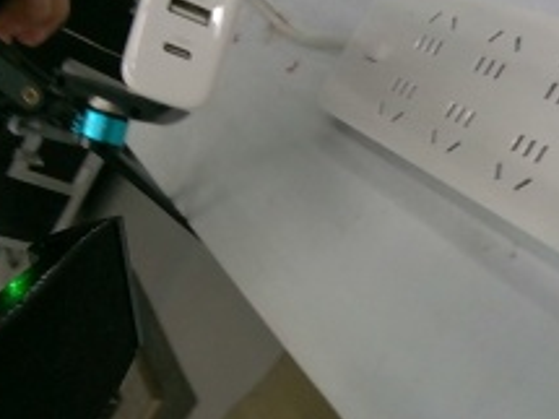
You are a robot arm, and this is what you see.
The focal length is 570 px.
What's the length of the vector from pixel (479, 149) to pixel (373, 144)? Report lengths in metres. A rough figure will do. Around 0.10 metres.
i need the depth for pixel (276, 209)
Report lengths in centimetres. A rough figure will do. Around 38 centimetres.
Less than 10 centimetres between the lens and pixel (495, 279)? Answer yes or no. No.
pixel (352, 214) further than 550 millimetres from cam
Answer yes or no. No.
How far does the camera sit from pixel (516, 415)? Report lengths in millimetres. Around 222 millimetres.
